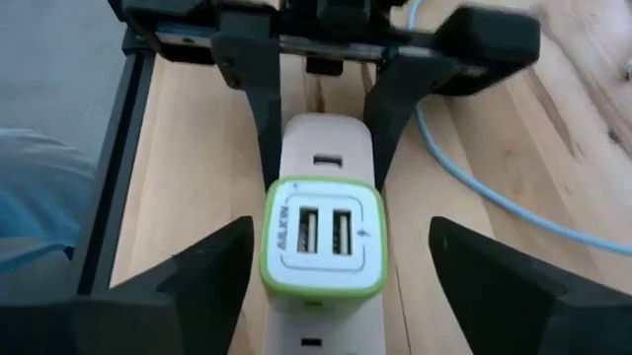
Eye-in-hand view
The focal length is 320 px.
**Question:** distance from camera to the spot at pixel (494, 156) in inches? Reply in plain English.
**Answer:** 7.5 inches from the camera.

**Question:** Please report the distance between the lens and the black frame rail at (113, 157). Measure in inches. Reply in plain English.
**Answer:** Maybe 7.1 inches.

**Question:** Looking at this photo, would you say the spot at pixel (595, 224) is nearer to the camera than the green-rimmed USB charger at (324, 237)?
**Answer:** no

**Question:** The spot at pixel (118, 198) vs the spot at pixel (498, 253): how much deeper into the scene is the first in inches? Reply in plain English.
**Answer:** Around 3.6 inches, I think.

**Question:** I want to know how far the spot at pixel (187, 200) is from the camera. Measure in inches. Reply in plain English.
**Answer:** 6.7 inches from the camera.

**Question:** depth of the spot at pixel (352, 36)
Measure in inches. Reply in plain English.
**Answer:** 6.1 inches or so.

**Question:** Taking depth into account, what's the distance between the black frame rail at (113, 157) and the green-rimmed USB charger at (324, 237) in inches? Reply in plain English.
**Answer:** About 6.2 inches apart.

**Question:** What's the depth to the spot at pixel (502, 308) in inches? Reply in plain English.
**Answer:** 2.8 inches or so.

